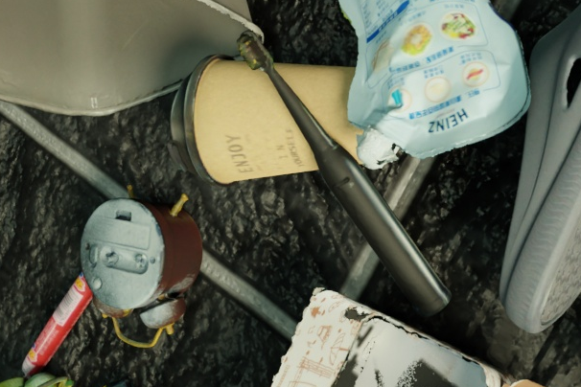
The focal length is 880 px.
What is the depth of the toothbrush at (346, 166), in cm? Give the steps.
Opposite edges: (241, 34), (440, 311)
True span across the line of sight ≈ 21.1 cm
Apparent span = √((440 − 241)² + (311 − 34)²) = 341 px
Distance from the camera = focal length × true span / apparent span = 880 × 21.1 / 341 = 54.5 cm
